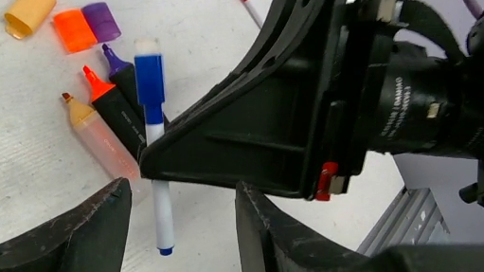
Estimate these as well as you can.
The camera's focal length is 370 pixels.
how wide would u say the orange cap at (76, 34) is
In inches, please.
1.0 inches
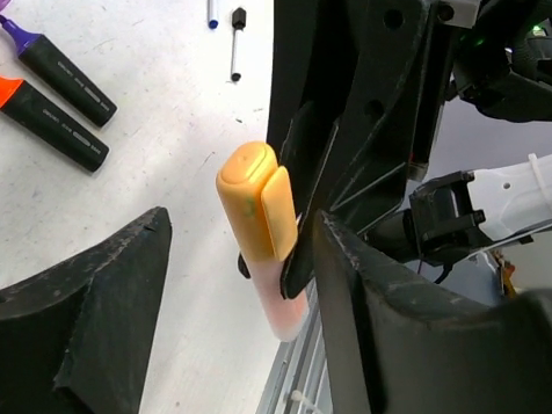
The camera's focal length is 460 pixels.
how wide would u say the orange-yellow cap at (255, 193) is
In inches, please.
0.9 inches
